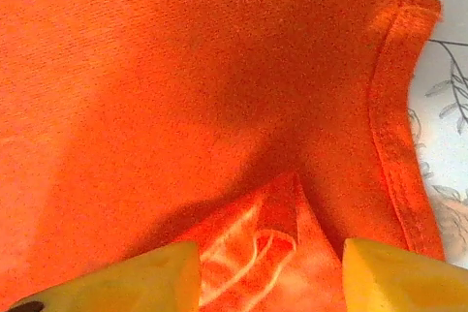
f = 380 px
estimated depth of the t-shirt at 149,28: 134 mm.
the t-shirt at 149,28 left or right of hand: Left.
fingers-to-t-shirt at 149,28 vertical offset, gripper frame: Up by 43 mm.
